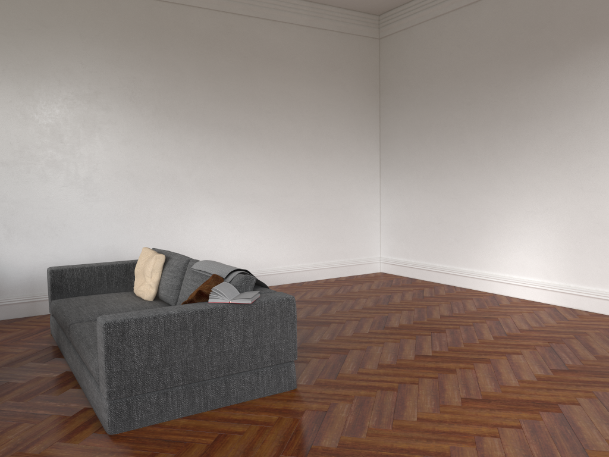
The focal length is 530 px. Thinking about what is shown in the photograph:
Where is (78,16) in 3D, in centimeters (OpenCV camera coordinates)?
(-253, -250, 592)

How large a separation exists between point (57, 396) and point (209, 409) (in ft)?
3.61

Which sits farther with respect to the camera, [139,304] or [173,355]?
[139,304]

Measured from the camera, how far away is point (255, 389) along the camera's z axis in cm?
342

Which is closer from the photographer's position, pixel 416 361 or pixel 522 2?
pixel 416 361

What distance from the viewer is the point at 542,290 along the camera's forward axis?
6.08m

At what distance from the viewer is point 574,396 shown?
3386 mm

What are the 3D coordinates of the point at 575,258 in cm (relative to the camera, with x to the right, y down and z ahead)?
(295, 20, 574)

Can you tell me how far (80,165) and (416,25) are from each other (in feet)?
16.2

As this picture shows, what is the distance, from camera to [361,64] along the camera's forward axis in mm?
8045

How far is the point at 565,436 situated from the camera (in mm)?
2845

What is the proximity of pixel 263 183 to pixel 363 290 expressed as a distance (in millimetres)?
2007

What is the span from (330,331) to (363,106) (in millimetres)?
4302

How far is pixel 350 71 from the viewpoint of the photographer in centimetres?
795

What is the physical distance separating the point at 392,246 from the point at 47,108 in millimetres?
5110

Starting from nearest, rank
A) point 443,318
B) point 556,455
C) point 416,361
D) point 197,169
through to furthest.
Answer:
point 556,455, point 416,361, point 443,318, point 197,169

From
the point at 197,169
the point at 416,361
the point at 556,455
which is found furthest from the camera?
the point at 197,169

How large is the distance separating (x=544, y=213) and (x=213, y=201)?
4.04 meters

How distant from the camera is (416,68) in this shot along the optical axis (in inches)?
298

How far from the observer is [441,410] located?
3.20 m

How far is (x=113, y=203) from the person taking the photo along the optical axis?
247 inches

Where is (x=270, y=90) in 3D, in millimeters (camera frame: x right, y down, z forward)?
(-463, -2054, 7260)
